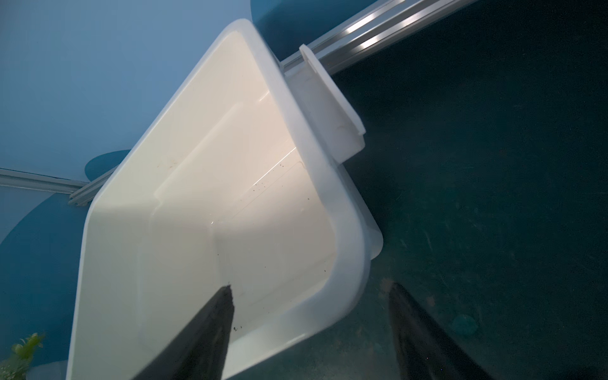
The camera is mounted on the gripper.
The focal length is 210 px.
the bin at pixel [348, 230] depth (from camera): 9.2 cm.
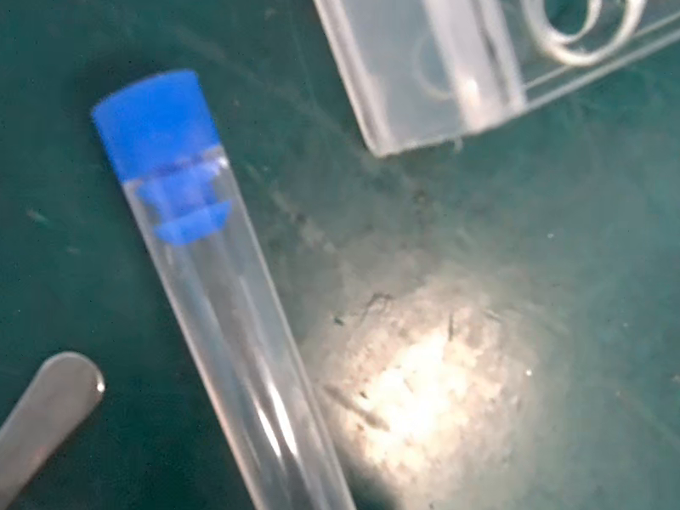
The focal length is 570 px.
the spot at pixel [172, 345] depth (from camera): 9.1 cm.
